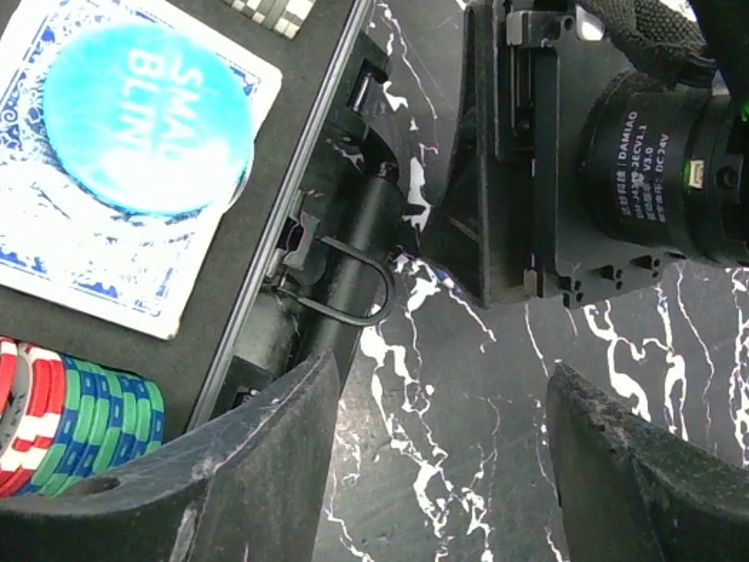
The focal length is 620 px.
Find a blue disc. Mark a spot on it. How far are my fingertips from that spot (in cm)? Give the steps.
Where the fingertips would meet: at (437, 376), depth ≈ 14.9 cm
Blue disc: at (144, 100), depth ≈ 15.6 cm
Forward = object depth - fingertip depth = 15.6 - 14.9 = 0.7 cm
Right of the fingertips ≈ -7.4 cm
Down from the fingertips ≈ -6.9 cm
Total distance = sqrt(forward^2 + right^2 + down^2) = sqrt(0.7^2 + (-7.4)^2 + (-6.9)^2) = 10.1 cm
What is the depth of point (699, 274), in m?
0.394
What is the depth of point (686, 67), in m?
0.171
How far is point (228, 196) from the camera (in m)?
0.179
